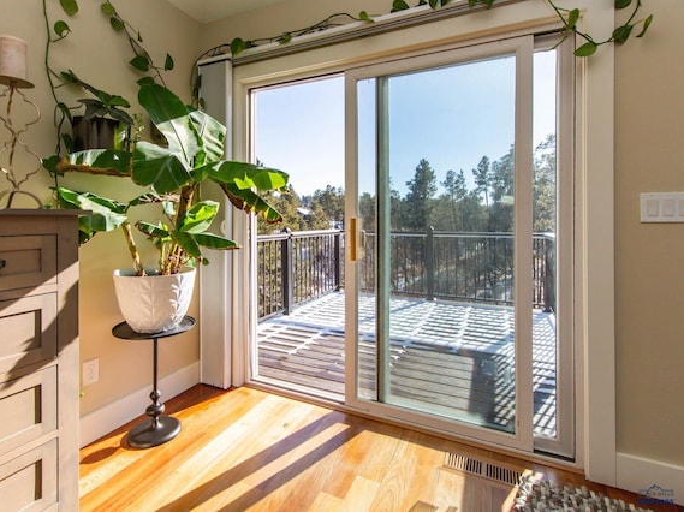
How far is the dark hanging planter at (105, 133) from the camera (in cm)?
174.5
